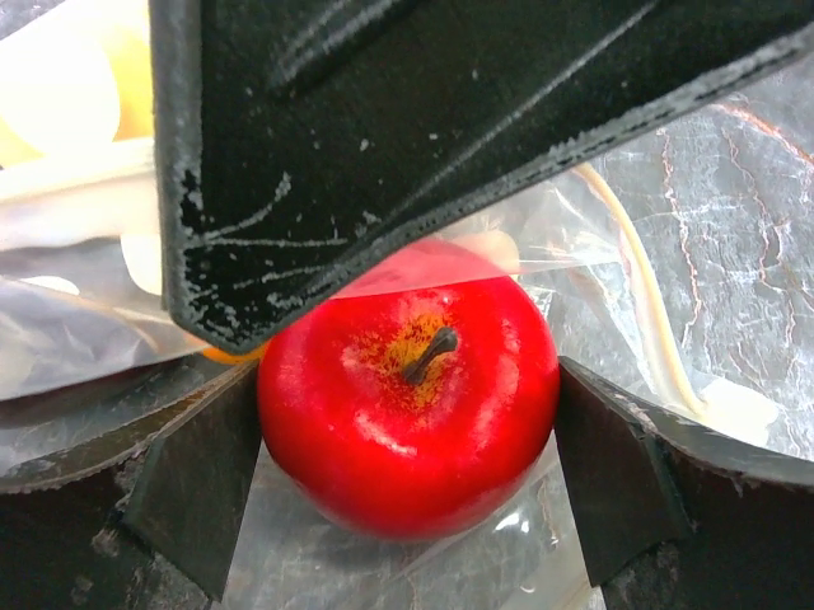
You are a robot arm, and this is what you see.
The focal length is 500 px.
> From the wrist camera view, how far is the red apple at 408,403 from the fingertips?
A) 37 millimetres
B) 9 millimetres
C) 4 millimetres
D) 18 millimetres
A
